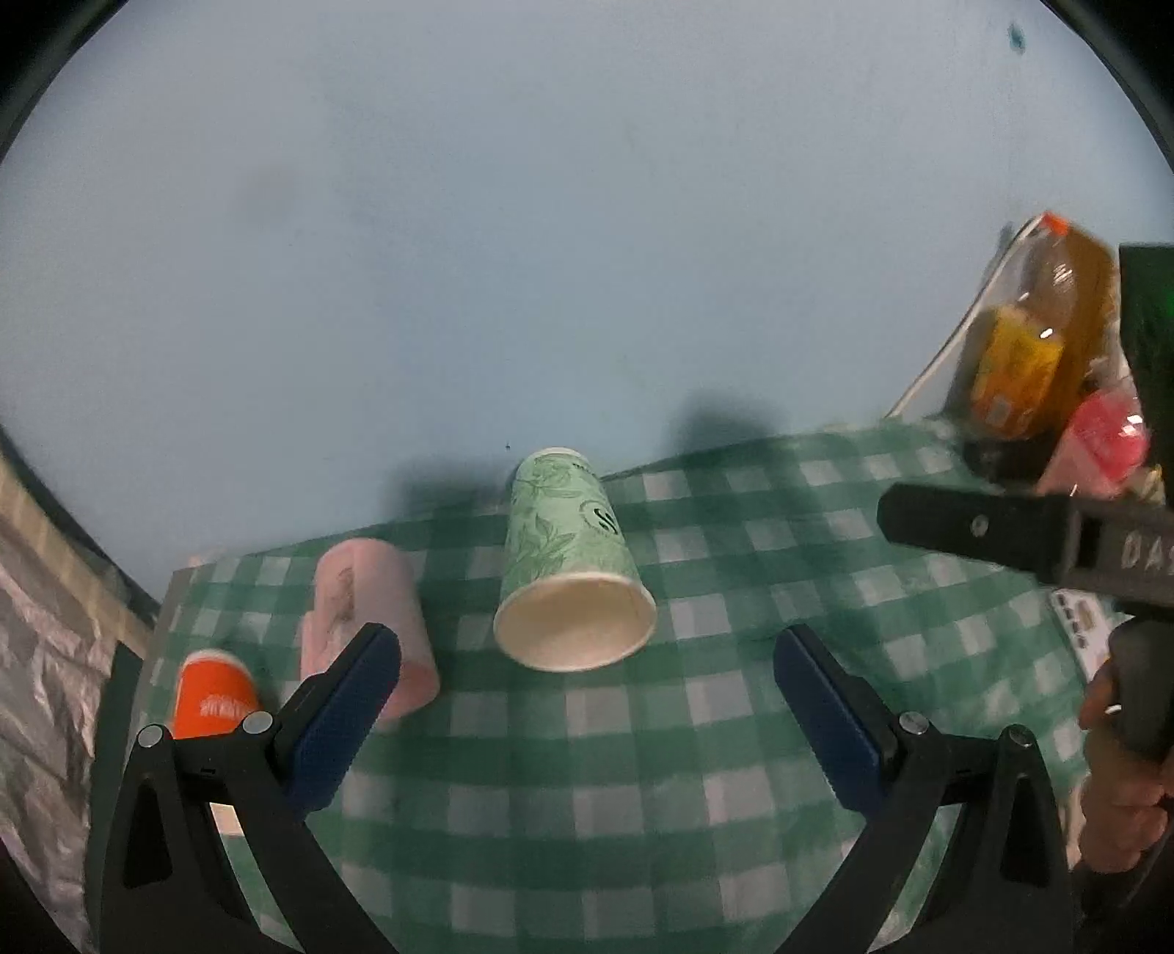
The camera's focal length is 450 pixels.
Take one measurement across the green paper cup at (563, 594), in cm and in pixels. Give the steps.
Actual span ≈ 12.3 cm
Opposite edges: (513, 484), (596, 667)
Apparent span = sqrt((596 - 513)^2 + (667 - 484)^2) = 201 px
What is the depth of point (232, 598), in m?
0.299
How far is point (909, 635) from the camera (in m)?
0.231
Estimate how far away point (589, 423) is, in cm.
33.4
